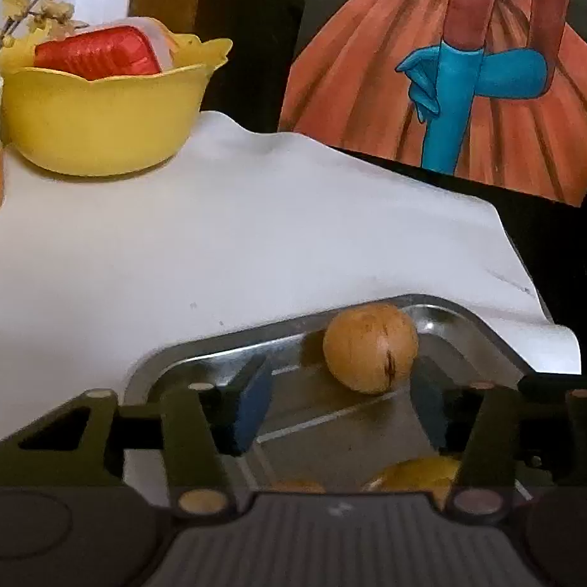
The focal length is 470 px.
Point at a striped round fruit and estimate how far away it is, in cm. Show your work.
Location: (370, 348)
Endpoints: (324, 360), (417, 339)
Size in the image = √((417 - 324)² + (360 - 339)²) = 95 px
Physical size ≈ 4.4 cm
Distance from the camera = focal length · physical size / size in the image = 470 · 4.4 / 95 = 21.8 cm
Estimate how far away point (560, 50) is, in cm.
66.4
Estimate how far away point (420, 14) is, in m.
0.633
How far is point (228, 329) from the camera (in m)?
0.248
